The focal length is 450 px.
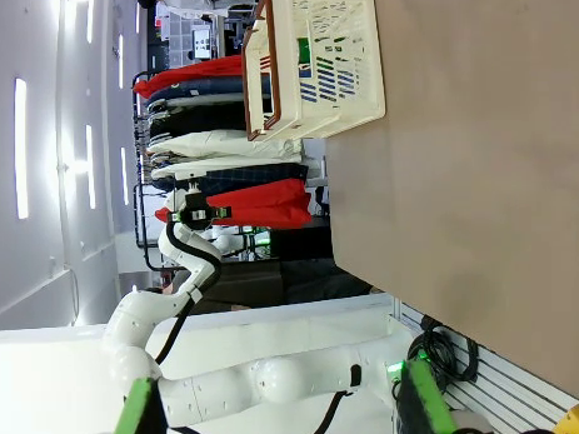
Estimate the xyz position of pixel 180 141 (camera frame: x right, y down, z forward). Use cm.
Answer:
(-48.4, -33.7, 195.8)

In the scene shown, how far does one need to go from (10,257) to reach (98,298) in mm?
2412

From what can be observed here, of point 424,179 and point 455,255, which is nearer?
point 455,255

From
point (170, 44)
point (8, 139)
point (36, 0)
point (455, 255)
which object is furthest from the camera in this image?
point (170, 44)

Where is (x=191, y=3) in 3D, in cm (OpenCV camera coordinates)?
(-119.7, -264.5, 505.5)

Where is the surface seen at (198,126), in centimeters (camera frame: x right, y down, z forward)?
(-44.1, -43.9, 213.0)

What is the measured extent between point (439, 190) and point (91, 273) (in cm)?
509.1

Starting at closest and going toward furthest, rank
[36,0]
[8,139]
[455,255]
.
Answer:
[455,255]
[8,139]
[36,0]

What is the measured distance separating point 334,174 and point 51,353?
158.6 centimetres

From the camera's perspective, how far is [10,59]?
2771mm

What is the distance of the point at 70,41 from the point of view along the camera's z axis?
424.2 cm

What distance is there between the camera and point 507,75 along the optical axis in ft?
1.53

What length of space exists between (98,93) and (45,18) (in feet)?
6.07

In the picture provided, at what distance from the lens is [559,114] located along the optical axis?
39.3 centimetres

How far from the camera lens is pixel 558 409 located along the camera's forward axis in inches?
22.16

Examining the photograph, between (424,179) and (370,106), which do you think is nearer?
(424,179)

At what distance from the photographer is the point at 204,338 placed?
1972 millimetres

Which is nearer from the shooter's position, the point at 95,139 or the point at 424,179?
the point at 424,179

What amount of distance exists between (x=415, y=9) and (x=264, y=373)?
30.34 inches

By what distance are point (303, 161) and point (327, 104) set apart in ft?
4.51

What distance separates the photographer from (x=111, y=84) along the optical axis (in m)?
5.65

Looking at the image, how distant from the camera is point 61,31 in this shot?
396.9 cm

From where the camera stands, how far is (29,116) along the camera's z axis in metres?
3.27
